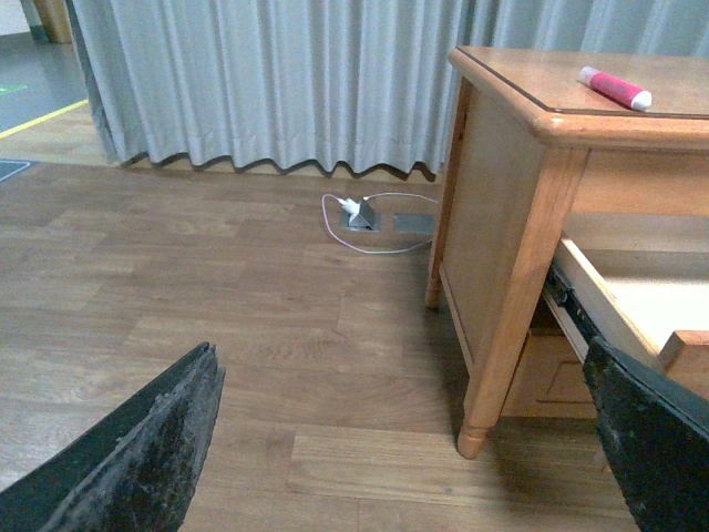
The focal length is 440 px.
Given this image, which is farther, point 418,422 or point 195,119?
point 195,119

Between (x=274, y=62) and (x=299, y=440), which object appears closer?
(x=299, y=440)

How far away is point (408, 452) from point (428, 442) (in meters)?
0.038

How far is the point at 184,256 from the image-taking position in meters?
1.122

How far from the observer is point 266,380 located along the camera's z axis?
0.792m

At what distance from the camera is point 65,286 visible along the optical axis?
1006mm

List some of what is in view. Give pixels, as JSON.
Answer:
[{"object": "cabinet", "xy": [487, 221]}]

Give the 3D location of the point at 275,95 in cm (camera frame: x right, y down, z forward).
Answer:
(-25.8, -57.8, 144.1)

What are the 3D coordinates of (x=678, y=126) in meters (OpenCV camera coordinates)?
(0.265, -0.119, 0.357)

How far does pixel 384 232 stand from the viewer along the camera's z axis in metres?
1.265

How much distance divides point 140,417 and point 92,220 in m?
1.410

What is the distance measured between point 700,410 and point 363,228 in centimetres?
121.7

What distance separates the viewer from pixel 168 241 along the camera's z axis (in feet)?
3.879

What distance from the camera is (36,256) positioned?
3.611ft

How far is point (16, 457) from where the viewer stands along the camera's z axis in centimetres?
65.1

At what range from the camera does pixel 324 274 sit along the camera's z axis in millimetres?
1077

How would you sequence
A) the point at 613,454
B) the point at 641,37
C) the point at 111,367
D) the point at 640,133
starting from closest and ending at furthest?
the point at 613,454 < the point at 640,133 < the point at 111,367 < the point at 641,37

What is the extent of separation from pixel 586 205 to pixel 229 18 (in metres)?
1.289
